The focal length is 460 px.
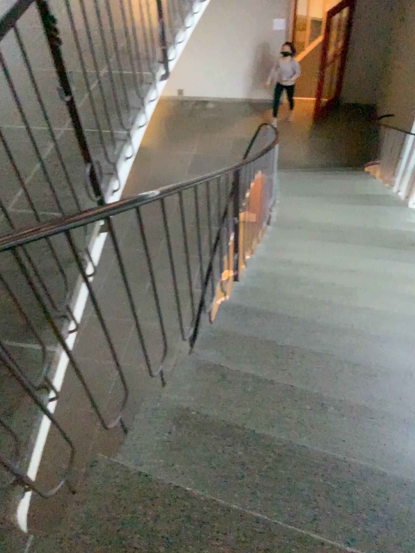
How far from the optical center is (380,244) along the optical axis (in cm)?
407

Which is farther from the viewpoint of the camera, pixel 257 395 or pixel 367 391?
pixel 367 391

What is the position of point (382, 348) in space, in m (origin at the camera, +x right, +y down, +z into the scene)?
(0.89, 0.39, 2.33)

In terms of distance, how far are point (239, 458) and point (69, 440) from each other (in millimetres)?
608

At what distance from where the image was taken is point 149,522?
48.9 inches

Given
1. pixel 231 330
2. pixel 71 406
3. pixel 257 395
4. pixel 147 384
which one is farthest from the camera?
pixel 231 330

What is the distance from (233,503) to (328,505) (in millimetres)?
295

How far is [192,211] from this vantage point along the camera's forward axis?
190 centimetres

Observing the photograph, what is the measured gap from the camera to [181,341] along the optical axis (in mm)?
2070

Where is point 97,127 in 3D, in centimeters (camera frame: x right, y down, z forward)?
(-59, -78, 250)

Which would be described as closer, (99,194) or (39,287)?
(39,287)

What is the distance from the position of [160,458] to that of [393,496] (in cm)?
73

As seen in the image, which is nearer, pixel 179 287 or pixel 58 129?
pixel 179 287

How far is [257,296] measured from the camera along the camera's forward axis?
9.25 ft

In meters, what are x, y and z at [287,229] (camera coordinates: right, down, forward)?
(0.76, -0.39, 4.36)

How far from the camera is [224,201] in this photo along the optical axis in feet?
8.16

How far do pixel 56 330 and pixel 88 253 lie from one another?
0.64 m

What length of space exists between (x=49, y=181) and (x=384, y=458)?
5.65ft

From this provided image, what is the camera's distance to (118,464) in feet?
4.53

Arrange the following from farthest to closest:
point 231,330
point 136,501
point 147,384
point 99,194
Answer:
point 231,330
point 99,194
point 147,384
point 136,501

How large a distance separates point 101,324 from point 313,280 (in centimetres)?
202

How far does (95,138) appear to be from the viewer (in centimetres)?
244

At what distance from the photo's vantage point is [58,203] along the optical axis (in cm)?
201
